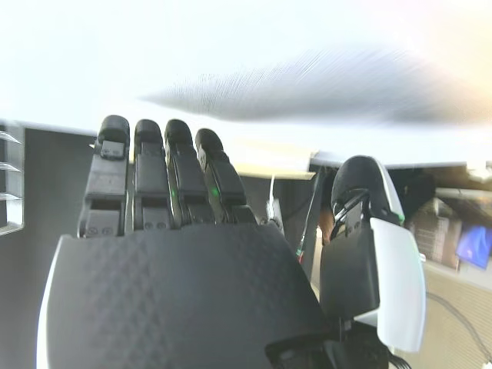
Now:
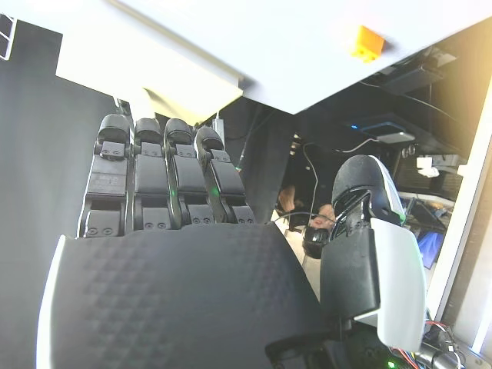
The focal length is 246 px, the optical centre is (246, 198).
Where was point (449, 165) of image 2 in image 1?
out of view
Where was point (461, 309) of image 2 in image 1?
out of view
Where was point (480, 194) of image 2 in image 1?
out of view
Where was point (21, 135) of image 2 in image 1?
[42, 247]
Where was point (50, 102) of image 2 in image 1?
[66, 198]
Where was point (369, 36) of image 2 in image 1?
out of view
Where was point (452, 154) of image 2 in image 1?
out of view
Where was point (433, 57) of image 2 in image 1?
out of view
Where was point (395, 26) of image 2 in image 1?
out of view
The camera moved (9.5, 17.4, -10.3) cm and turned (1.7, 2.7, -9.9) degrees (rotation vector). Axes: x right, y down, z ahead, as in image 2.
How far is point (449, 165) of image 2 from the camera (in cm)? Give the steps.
Match in image 1: out of view, so can't triangulate
Depth ≈ 91.1 cm
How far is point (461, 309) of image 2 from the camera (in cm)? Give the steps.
Match in image 1: out of view, so can't triangulate
Depth ≈ 33.3 cm
